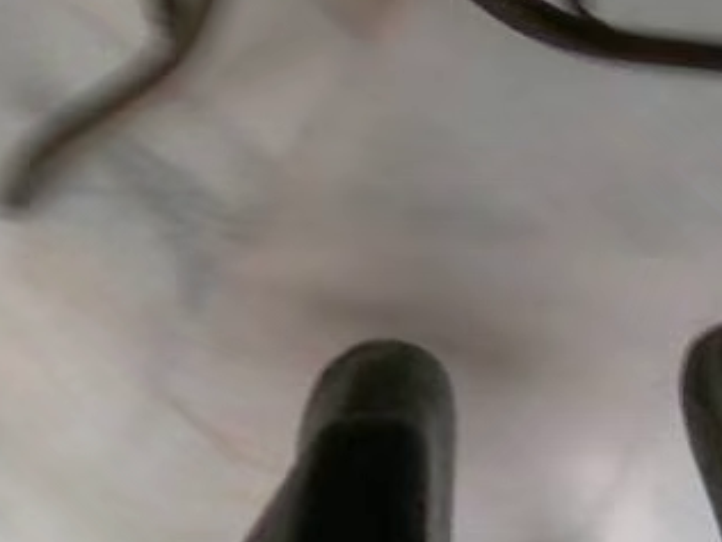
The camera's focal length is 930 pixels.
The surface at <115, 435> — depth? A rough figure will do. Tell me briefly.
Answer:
I'd say 69 centimeters.
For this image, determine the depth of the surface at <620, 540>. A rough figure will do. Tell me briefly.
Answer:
57 centimeters or so.
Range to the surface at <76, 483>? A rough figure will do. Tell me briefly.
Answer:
Depth: 68 centimeters.
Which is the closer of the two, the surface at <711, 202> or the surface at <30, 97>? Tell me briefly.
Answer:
The surface at <711, 202>, it seems.
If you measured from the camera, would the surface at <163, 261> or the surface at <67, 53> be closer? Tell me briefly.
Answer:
The surface at <163, 261> is in front.
